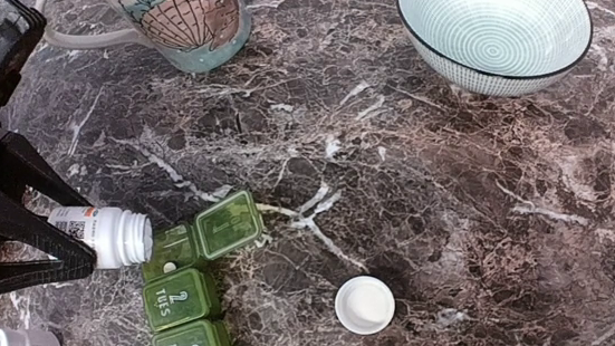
> With y growing downward, would a filter keeping objects whose y is smaller than the y of the bottle @ x=119, y=234 keep the white round cap @ x=365, y=305? Return JSON.
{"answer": "no"}
> Suppose the photo fades out column by column, beginning on the right. Is the bottle @ x=119, y=234 gone before the middle of the picture? Return JSON.
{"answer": "no"}
> If the arms must not cross, with one working from the image's left and the other from its right, which object goes to the left arm, the white round cap @ x=365, y=305 or the bottle @ x=119, y=234? Return JSON.
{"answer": "the bottle"}
